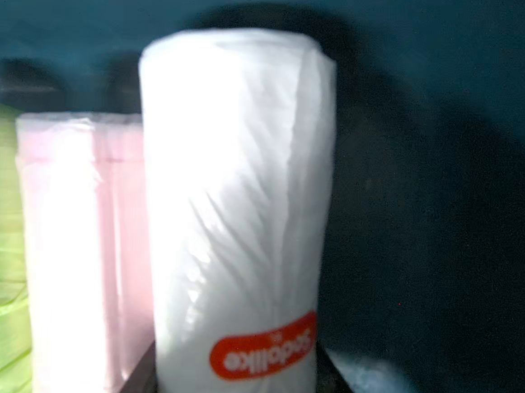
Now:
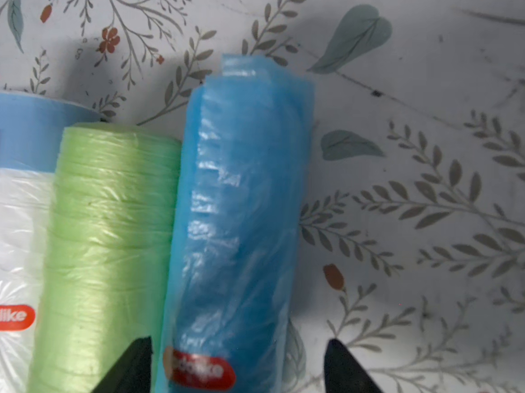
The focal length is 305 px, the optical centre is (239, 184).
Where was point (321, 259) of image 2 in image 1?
out of view
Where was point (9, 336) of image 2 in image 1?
out of view
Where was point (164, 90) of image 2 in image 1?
out of view
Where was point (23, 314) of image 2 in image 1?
out of view
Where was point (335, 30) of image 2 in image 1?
out of view
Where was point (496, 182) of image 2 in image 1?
out of view
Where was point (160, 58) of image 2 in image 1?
out of view
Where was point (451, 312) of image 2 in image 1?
out of view
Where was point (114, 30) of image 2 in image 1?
out of view
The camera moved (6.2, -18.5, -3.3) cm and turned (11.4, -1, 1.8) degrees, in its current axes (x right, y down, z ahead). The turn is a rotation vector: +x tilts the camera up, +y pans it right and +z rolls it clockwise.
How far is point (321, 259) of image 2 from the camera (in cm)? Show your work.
Match in image 1: out of view, so can't triangulate
Depth ≈ 12.0 cm
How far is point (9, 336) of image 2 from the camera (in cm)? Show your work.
Match in image 1: out of view, so can't triangulate
Depth ≈ 11.9 cm
